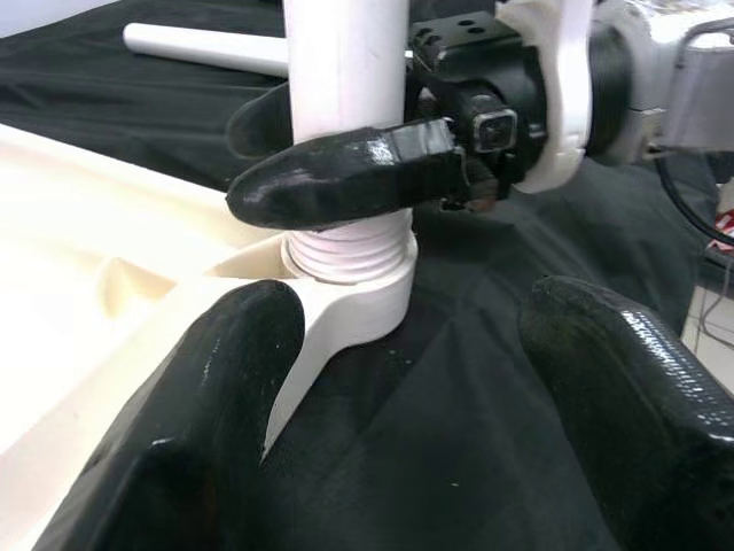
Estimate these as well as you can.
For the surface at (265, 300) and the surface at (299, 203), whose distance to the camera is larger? Farther: the surface at (299, 203)
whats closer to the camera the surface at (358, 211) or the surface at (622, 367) I'd say the surface at (622, 367).
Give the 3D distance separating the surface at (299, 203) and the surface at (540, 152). It comes to 78 mm.
